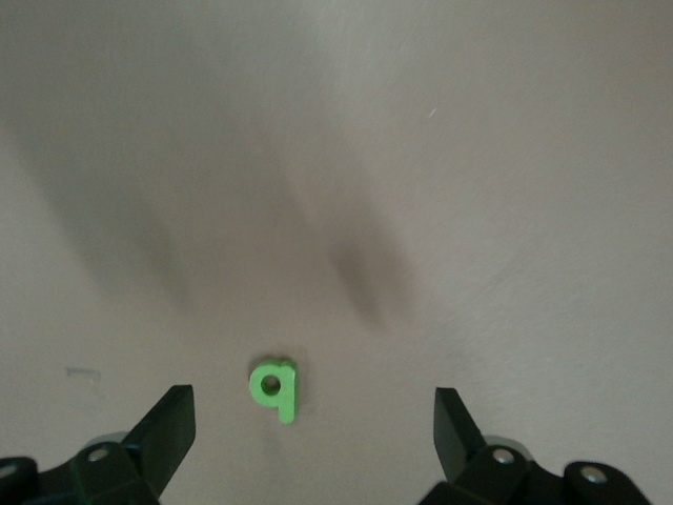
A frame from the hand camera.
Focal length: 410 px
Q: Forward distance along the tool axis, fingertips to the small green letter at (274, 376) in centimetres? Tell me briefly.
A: Roughly 5.4 cm ahead of the tips.
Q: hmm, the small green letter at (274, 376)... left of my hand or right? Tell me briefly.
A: Left!
